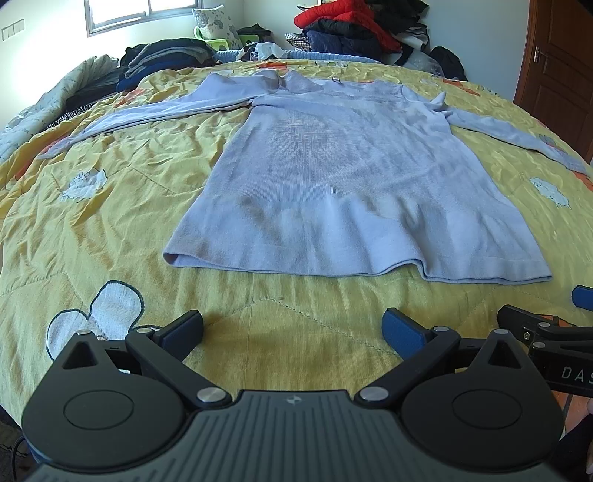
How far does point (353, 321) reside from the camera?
14.8 centimetres

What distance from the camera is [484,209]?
0.207m

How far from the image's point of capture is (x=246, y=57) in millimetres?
814

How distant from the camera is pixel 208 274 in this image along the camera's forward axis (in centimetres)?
16.9

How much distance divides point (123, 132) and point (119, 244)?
0.903ft

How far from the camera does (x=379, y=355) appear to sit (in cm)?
13.4

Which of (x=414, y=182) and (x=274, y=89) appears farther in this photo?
(x=274, y=89)

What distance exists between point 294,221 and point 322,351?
95mm

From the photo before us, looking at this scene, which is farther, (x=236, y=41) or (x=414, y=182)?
(x=236, y=41)

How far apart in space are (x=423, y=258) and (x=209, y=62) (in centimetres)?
89.4

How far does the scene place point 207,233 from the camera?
18.7 centimetres

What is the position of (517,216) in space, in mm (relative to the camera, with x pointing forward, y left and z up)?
(201, -215, 31)

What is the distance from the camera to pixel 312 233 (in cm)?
18.9

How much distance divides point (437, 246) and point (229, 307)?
146 millimetres

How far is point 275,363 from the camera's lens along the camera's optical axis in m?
0.132

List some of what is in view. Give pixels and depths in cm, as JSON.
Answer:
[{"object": "yellow quilt", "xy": [111, 207], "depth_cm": 21.2}]

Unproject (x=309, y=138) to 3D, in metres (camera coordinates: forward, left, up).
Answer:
(0.291, -0.018, 0.122)

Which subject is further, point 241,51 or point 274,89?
point 241,51
